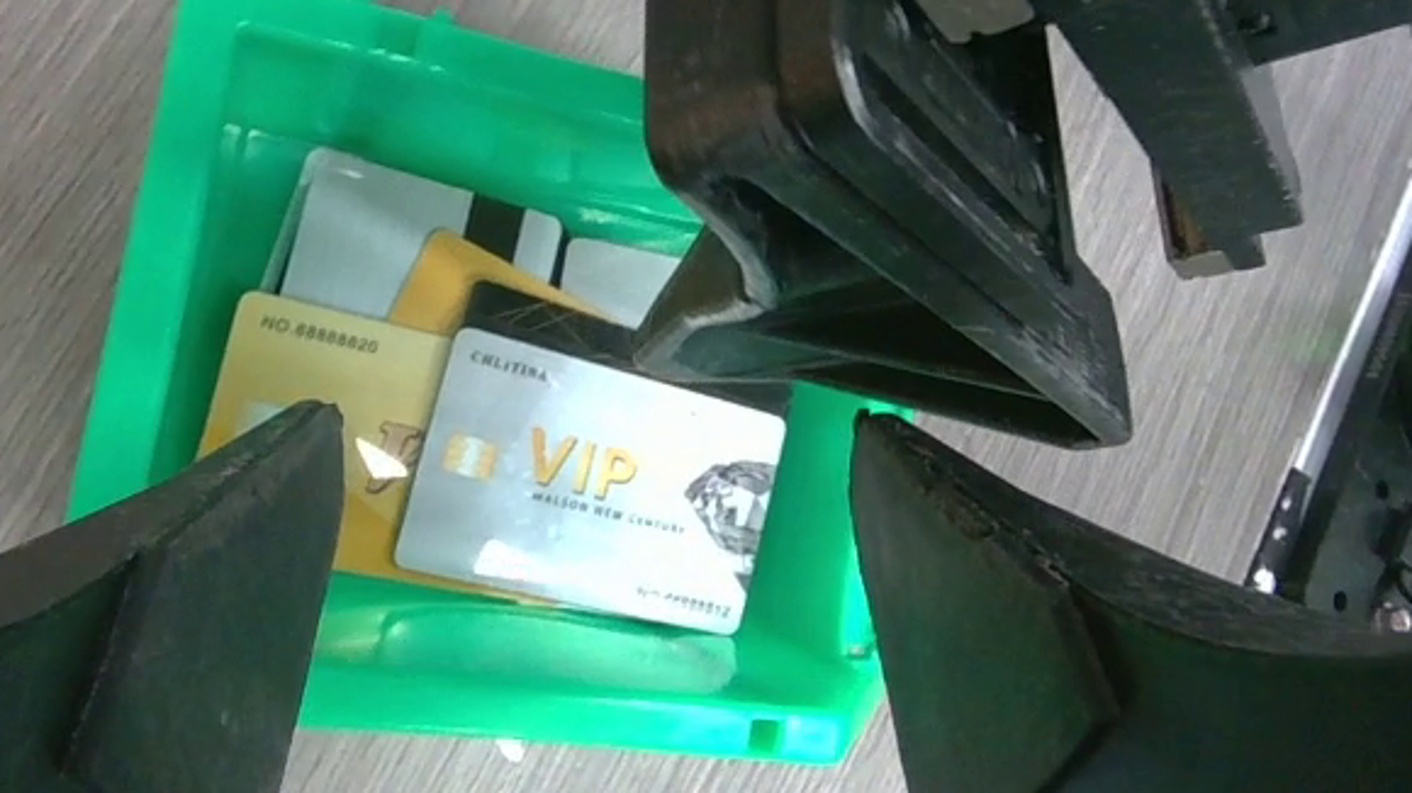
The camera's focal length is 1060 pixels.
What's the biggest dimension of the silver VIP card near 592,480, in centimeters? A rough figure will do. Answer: around 8 cm
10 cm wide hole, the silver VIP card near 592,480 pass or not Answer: yes
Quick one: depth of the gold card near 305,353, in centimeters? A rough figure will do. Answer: around 22 cm
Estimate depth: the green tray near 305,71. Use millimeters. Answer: around 187 mm
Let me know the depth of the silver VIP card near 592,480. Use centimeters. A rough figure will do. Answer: around 24 cm
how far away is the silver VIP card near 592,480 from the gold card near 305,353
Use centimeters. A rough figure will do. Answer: around 7 cm
